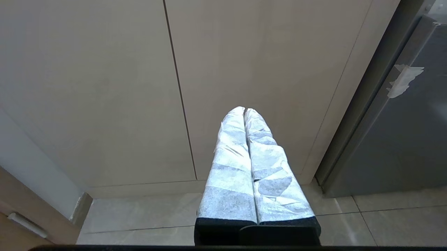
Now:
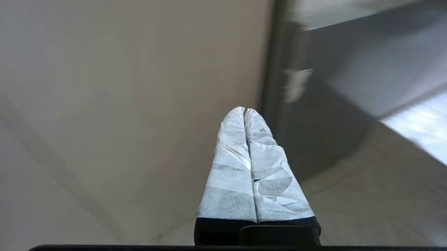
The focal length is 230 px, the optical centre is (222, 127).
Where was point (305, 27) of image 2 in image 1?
[437, 22]
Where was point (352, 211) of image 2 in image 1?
[419, 241]
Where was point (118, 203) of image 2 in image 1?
[209, 140]
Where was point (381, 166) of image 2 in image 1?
out of view
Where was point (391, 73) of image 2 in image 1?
out of view
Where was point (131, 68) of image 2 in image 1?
[269, 28]
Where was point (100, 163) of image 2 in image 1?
[214, 100]
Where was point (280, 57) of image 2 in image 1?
[395, 50]
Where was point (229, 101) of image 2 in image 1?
[330, 80]
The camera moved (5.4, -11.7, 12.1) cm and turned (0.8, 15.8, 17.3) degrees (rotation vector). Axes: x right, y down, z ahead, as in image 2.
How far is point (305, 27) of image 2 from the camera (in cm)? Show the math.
Same point in image 1: (437, 22)
Lens distortion: small
Without the rotation = (437, 22) rotated by (-0.8, -15.8, -17.3) degrees = (309, 2)
Shift in y = 2 − 27 = -25 px
Pixels from centre = 2 − 127 = -125 px
Depth = (focal length × move down − pixels from centre × move ahead) ÷ shift = (230 × (-11.7) − (-125) × 12.1) ÷ (-25) = (-2691 − (-1512.5)) ÷ (-25) = -1178.5 ÷ (-25) = 47.1 cm
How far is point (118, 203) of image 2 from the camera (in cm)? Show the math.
Same point in image 1: (209, 140)
Lens distortion: small
Without the rotation = (209, 140) rotated by (-0.8, -15.8, -17.3) degrees = (149, 157)
Shift in y = 157 − 203 = -46 px
Pixels from centre = 157 − 127 = 30 px
Depth = (focal length × move down − pixels from centre × move ahead) ÷ shift = (230 × (-11.7) − 30 × 12.1) ÷ (-46) = (-2691 − 363) ÷ (-46) = -3054 ÷ (-46) = 66.4 cm
